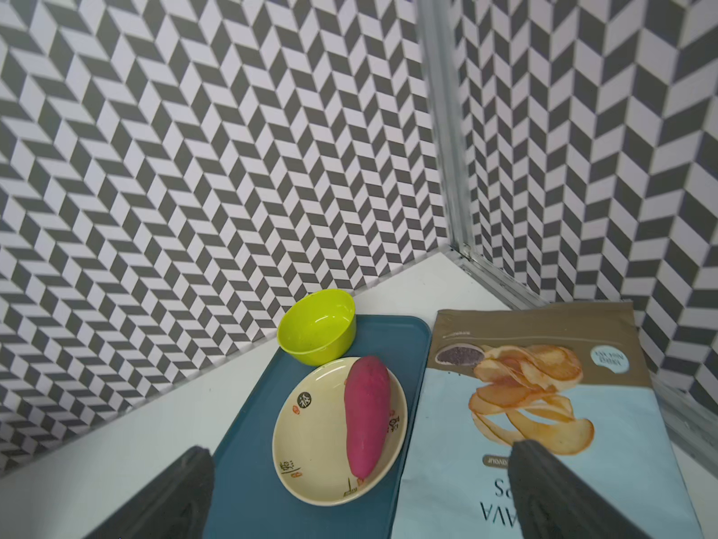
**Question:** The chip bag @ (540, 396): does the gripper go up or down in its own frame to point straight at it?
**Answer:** down

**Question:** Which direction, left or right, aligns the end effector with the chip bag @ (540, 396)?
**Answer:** right

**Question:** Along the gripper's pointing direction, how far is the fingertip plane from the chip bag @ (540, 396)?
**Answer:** ~13.1 cm

